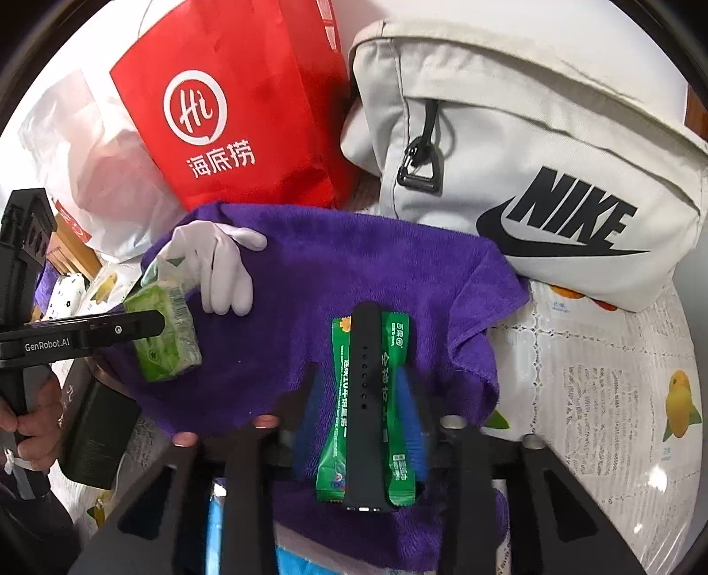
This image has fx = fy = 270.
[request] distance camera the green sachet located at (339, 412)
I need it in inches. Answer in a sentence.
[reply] The estimated depth of the green sachet located at (339, 412) from the camera is 5.9 inches.
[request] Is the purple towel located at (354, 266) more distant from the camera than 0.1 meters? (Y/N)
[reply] Y.
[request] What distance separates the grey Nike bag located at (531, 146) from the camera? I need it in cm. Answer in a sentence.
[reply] In this image, the depth of the grey Nike bag located at (531, 146) is roughly 11.8 centimeters.
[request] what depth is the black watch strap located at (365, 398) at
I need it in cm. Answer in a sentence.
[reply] The black watch strap located at (365, 398) has a depth from the camera of 14.8 centimeters.
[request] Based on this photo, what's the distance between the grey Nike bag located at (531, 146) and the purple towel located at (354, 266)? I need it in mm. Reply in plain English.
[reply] Straight-line distance, the grey Nike bag located at (531, 146) to the purple towel located at (354, 266): 160 millimeters.
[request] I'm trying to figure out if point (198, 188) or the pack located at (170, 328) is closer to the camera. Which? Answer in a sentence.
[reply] Of point (198, 188) and the pack located at (170, 328), the camera is closer to the pack located at (170, 328).
